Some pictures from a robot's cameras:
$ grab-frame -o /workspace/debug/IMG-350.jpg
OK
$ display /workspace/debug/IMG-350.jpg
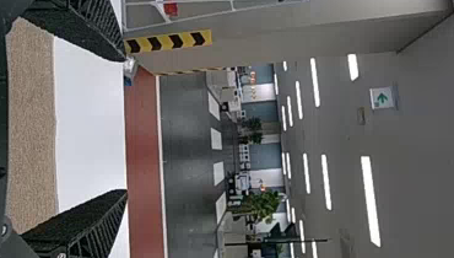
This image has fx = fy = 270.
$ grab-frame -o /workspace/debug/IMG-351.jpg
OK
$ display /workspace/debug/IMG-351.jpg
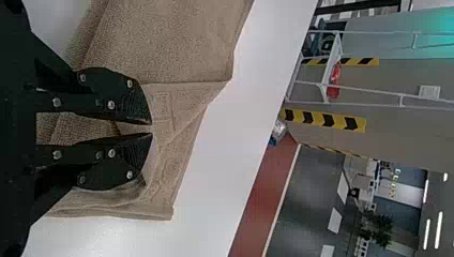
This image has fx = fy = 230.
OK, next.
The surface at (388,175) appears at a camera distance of 10.73 m.
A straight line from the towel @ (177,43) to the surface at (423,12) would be 2.72 m long.
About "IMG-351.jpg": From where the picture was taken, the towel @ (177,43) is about 0.26 m away.
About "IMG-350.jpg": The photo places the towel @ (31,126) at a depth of 0.33 m.
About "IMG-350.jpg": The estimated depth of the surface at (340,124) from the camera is 5.05 m.
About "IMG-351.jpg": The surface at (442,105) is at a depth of 1.69 m.
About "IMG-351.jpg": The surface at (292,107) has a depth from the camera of 2.31 m.
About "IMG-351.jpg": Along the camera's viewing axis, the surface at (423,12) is 2.07 m out.
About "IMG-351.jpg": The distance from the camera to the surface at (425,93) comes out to 1.77 m.
